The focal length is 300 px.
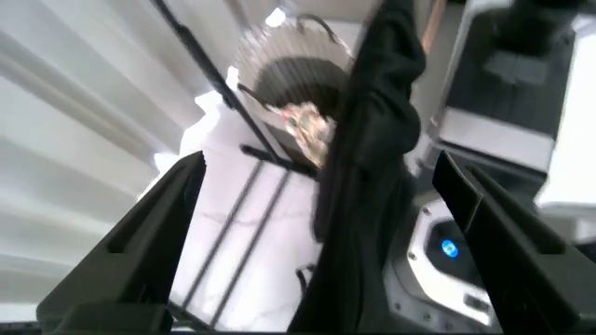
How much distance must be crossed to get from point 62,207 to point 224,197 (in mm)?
575

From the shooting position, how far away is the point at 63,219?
1.022 meters

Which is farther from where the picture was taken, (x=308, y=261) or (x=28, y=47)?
(x=308, y=261)

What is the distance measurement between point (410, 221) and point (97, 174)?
108.7 centimetres

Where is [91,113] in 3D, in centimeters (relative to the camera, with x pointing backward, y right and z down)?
(-98.0, -65.9, -18.1)

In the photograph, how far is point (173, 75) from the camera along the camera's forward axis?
3.879 ft

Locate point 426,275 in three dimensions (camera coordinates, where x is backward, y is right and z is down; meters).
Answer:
(-0.353, 0.155, 0.125)

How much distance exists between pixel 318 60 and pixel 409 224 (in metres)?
0.878

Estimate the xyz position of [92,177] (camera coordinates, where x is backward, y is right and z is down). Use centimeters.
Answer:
(-105.4, -70.5, 2.8)

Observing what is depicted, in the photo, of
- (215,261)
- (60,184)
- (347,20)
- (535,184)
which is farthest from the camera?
(347,20)

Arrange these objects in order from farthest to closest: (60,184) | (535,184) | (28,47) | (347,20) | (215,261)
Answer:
(347,20), (215,261), (60,184), (28,47), (535,184)

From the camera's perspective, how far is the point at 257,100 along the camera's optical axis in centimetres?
90.6

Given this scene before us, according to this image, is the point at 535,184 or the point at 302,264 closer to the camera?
the point at 535,184

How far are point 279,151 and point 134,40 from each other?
25.94 inches

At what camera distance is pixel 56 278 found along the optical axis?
3.528 feet

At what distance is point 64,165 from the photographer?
3.152 ft

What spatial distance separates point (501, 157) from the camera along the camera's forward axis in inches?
14.35

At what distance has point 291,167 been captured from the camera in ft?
4.316

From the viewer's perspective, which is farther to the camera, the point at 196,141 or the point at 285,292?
the point at 196,141

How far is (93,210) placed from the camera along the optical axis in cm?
109.7

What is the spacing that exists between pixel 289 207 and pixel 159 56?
2.482ft

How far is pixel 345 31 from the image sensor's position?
5.369 ft

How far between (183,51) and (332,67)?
593 millimetres
